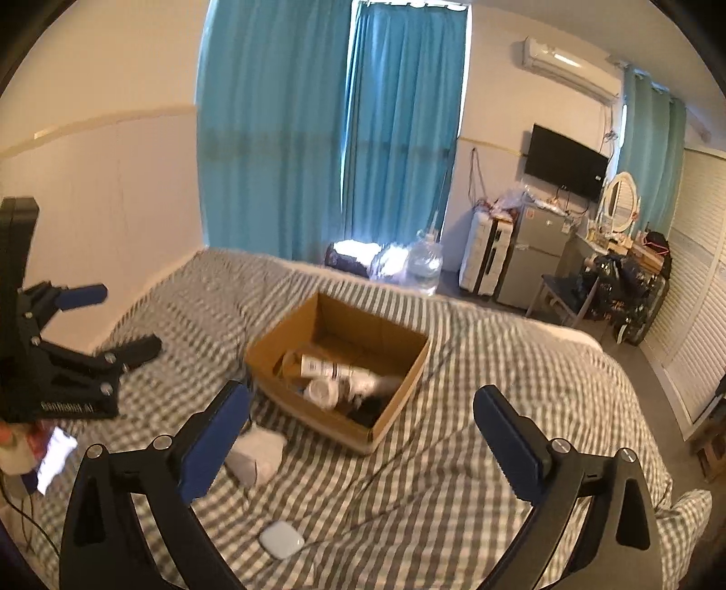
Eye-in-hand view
Q: Which of point (x=233, y=277) and point (x=274, y=149) is at the greater distance from the camera? Tell me briefly.
A: Measured from the camera, the farther of point (x=233, y=277) and point (x=274, y=149) is point (x=274, y=149).
Q: Quick one: depth of point (x=438, y=363)? Tell me briefly.
A: Point (x=438, y=363) sits 50.1 centimetres from the camera.
Q: Is it more than 20 centimetres from the camera to point (x=322, y=448)? Yes or no?
A: yes
